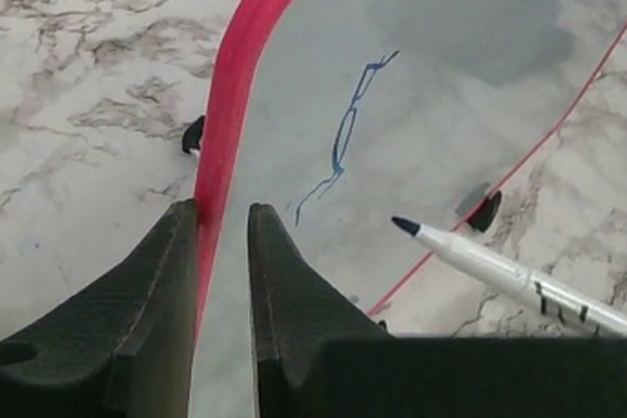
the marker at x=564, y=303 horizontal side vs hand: Right
